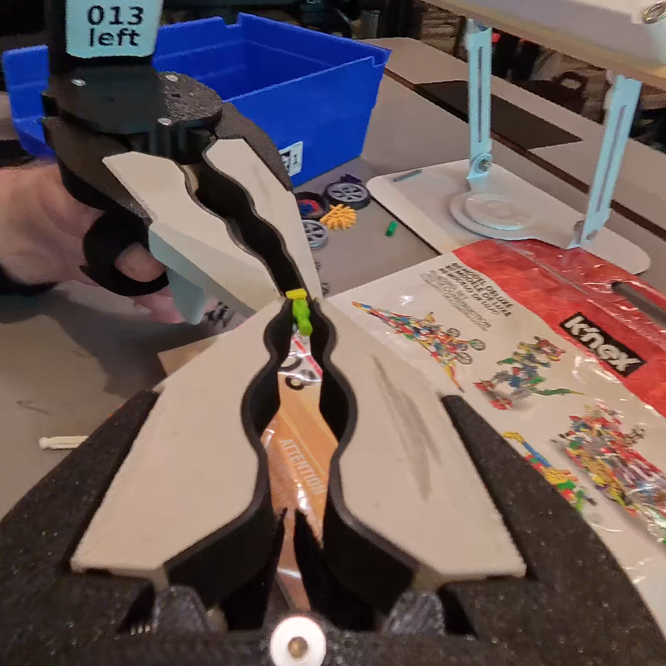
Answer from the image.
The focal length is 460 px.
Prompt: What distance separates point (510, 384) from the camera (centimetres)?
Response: approximately 29.3 centimetres

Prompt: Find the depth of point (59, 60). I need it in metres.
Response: approximately 0.199 metres

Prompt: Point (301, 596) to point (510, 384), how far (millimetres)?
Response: approximately 180 millimetres

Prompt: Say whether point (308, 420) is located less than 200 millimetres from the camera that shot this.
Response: no

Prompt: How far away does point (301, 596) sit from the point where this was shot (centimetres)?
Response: approximately 18.4 centimetres

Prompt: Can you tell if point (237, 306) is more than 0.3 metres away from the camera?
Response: no

